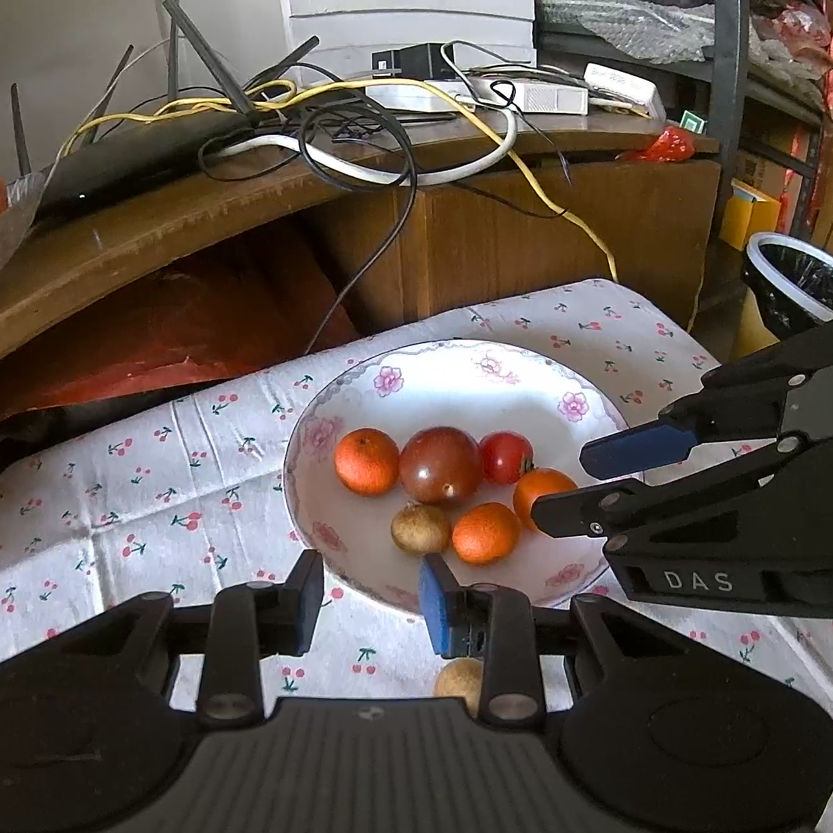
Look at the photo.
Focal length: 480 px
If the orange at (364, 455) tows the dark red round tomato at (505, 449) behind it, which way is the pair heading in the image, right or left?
Left
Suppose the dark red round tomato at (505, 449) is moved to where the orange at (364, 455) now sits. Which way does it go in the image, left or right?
Left
